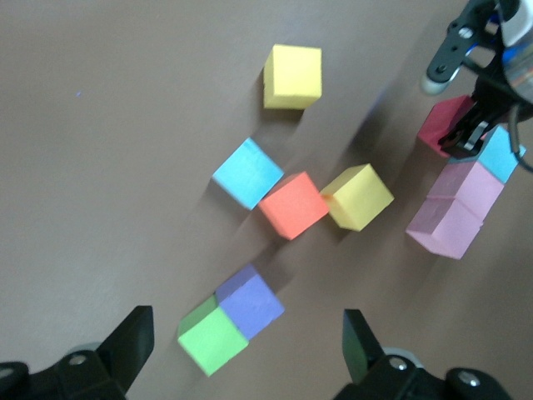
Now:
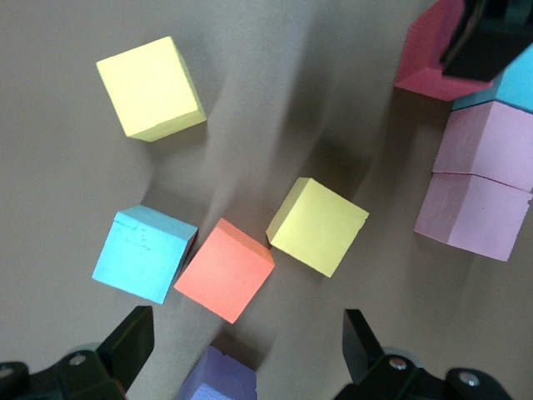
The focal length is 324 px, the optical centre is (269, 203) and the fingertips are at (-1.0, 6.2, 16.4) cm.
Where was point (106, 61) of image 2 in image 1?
[279, 46]
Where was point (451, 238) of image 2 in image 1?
[433, 234]
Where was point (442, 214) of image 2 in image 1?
[429, 220]
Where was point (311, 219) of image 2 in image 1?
[361, 189]
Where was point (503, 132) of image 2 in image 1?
[477, 180]
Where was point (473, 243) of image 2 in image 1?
[445, 241]
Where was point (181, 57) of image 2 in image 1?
[321, 63]
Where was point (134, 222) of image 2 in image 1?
[256, 148]
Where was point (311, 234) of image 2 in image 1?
[358, 198]
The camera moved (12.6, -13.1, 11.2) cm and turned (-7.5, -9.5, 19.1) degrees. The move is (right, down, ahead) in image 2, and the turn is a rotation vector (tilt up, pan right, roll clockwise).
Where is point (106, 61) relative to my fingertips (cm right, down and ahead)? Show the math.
Same point in image 1: (279, 46)
Lens distortion: small
With the camera's turn undone = (279, 46) rotated by (7.5, 9.5, -19.1) degrees = (271, -14)
Parallax in x = 271 − 106 = 165 px
Pixels from centre = 271 − 269 = 2 px
Depth = (focal length × move right − pixels from centre × move ahead) ÷ parallax = (324 × 12.6 − 2 × 11.2) ÷ 165 = (4082.4 − 22.4) ÷ 165 = 4060 ÷ 165 = 24.6 cm
Right of the camera ≈ -12.5 cm
Down from the camera ≈ -10.9 cm
From the fingertips = (right, down, depth) − fingertips = (-12.5, -10.9, 24.6) − (-1.0, 6.2, 16.4) = (-11.5, -17.1, 8.2) cm
Between the fingers? no
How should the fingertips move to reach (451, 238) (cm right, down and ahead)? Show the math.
Same point in image 1: (433, 234)
Lens distortion: small
With the camera's turn undone = (433, 234) rotated by (7.5, 9.5, -19.1) degrees = (502, 122)
Parallax in y = 122 − 238 = -116 px
Pixels from centre = 122 − 203 = -81 px
Depth = (focal length × move down − pixels from centre × move ahead) ÷ parallax = (324 × (-13.1) − (-81) × 11.2) ÷ (-116) = (-4244.4 − (-907.2)) ÷ (-116) = -3337.2 ÷ (-116) = 28.8 cm
Right of the camera ≈ 16.5 cm
Down from the camera ≈ 3.2 cm
From the fingertips = (right, down, depth) − fingertips = (16.5, 3.2, 28.8) − (-1.0, 6.2, 16.4) = (17.5, -3.0, 12.4) cm
Between the fingers? no
